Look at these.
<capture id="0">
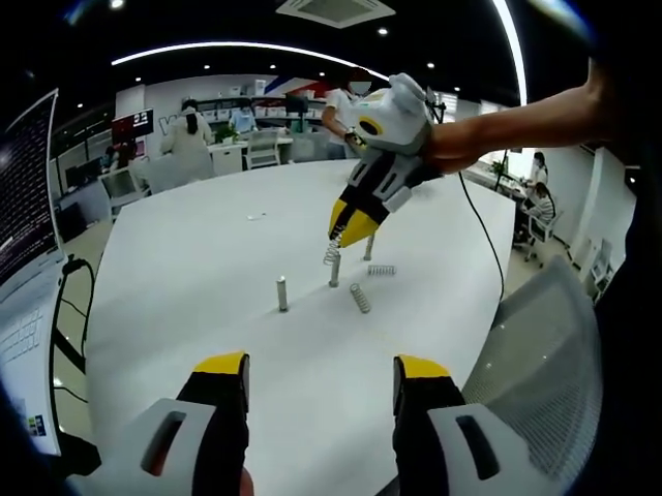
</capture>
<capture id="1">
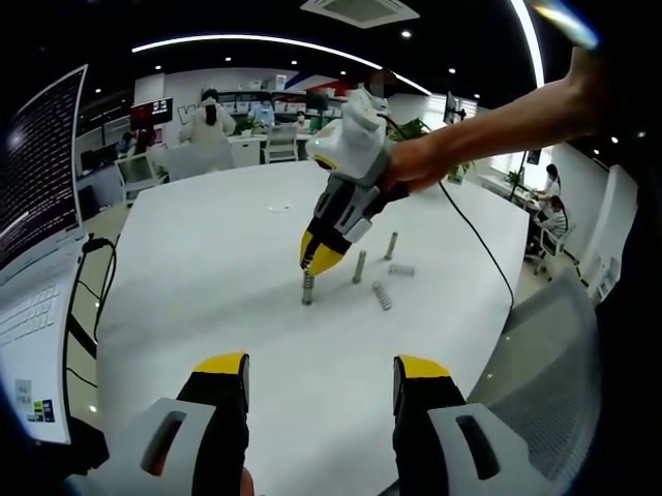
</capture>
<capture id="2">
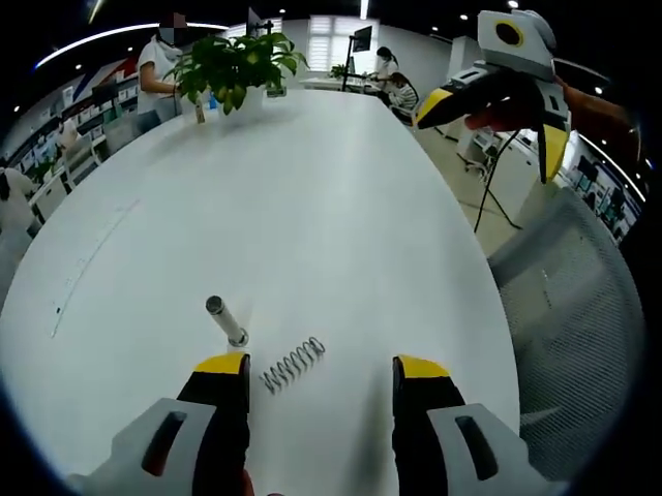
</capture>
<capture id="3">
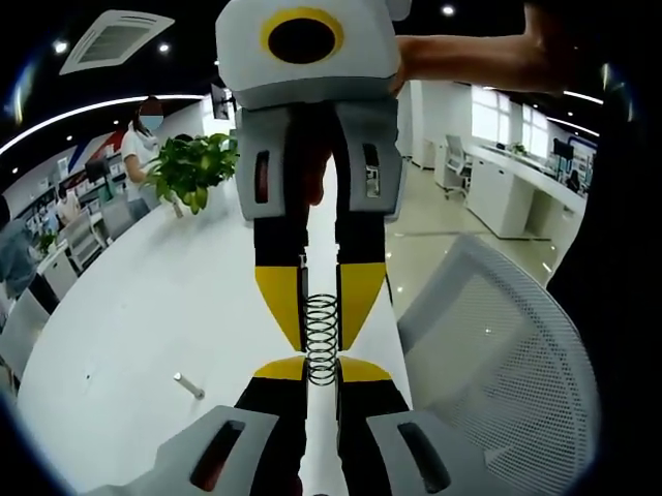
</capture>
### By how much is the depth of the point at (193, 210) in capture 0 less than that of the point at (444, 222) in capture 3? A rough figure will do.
158 cm.

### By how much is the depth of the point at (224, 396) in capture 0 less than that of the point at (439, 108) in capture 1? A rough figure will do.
431 cm.

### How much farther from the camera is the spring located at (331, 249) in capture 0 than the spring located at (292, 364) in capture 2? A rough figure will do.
11 cm.

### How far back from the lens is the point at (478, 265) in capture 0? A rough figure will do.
44 cm.

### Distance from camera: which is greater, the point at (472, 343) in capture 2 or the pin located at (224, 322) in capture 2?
The point at (472, 343) in capture 2.

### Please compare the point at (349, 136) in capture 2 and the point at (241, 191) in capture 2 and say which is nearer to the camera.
The point at (241, 191) in capture 2.

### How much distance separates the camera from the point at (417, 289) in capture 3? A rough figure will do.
145 cm.

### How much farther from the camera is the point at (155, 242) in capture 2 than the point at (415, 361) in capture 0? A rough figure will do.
12 cm.

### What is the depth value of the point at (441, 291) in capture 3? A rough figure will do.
25 cm.

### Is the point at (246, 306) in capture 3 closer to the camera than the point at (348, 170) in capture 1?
No.

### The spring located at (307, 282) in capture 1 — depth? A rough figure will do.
29 cm.

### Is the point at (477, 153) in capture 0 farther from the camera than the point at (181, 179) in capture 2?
No.

